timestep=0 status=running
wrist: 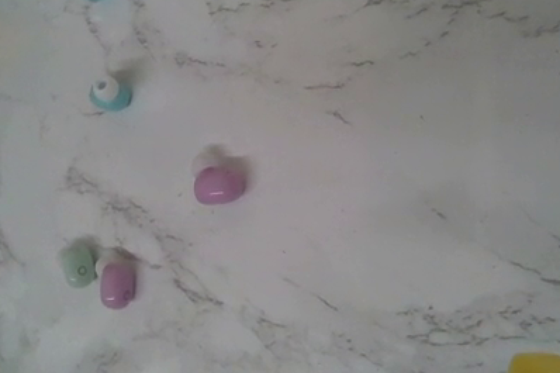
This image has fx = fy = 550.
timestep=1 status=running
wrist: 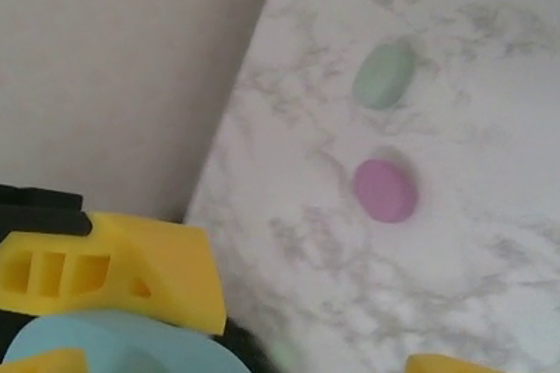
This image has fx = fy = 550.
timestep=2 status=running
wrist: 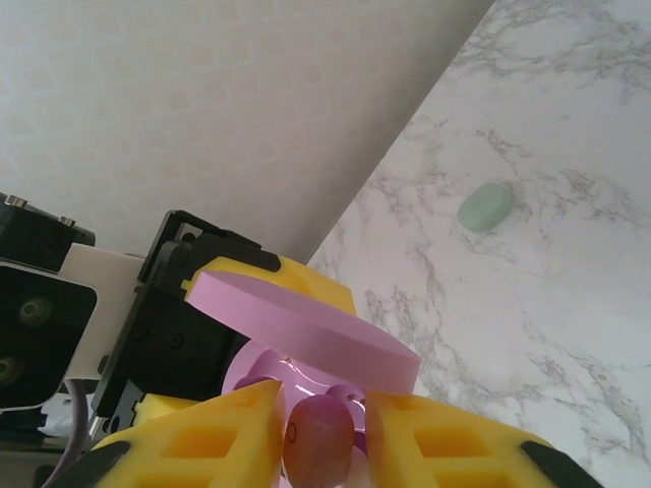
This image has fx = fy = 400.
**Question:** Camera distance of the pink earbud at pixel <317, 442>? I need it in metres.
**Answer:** 0.085 m

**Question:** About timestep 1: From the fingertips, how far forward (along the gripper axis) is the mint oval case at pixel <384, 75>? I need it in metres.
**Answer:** 0.392 m

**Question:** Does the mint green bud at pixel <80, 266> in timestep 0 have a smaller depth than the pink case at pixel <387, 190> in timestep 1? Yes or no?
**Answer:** Yes

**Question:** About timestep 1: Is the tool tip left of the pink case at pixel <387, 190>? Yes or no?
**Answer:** Yes

